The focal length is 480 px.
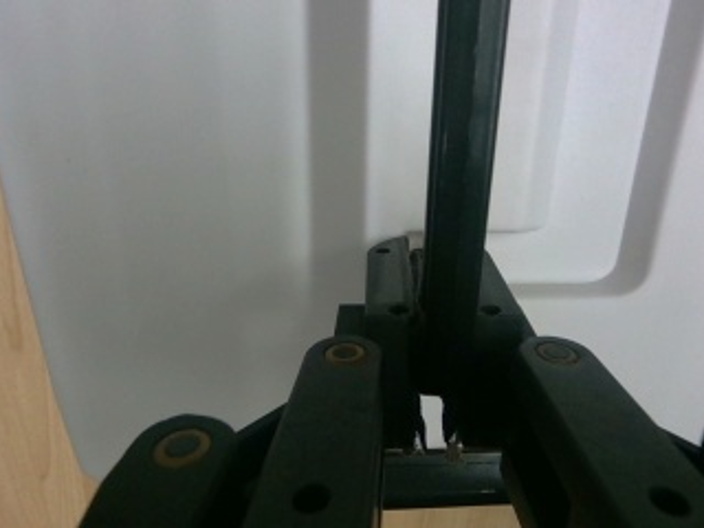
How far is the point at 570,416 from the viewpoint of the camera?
60 millimetres

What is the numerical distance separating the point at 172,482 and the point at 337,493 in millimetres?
19

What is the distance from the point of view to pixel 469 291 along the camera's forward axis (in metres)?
0.08

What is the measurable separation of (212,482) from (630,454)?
0.05 metres

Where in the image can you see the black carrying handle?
(460, 166)

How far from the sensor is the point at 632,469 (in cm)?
5.1

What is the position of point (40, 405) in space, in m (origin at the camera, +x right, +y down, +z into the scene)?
(-0.184, 0.084, 0.290)

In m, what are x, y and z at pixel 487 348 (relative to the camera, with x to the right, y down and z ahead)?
(0.023, 0.014, 0.080)

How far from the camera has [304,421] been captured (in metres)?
0.06

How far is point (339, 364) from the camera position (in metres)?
0.07

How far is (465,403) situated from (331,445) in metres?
0.03

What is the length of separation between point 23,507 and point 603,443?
0.38m

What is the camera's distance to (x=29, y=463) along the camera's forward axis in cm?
30.5

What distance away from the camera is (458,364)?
81 mm

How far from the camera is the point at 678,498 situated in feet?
0.16
